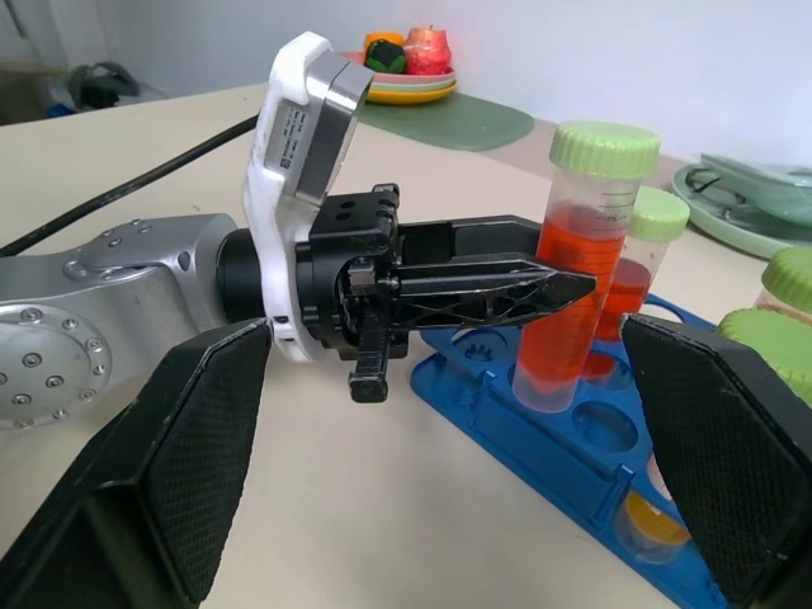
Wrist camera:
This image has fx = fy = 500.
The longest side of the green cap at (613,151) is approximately three centimetres.
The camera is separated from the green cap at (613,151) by fifteen centimetres.
